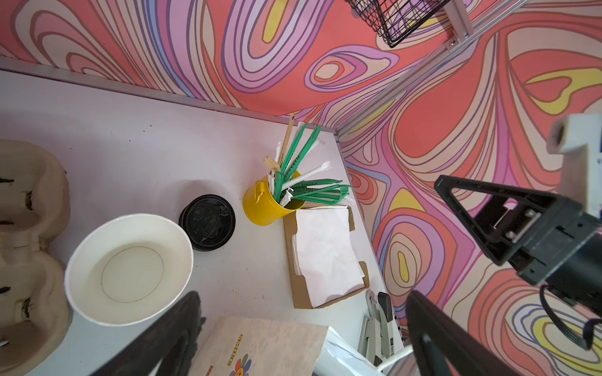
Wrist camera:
State whether the black lid appears left or right of the gripper.
1) left
2) right
=> 1
please estimate depth for the white napkin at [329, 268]
1) 36.3 centimeters
2) 50.9 centimeters
=> 2
How far should you strafe to line up with the white napkin?
1) left 6.6 centimeters
2) right 6.6 centimeters
=> 2
Still short of the black lid after the jaws advance 15 centimeters straight ahead?
1) Yes
2) No
=> 1
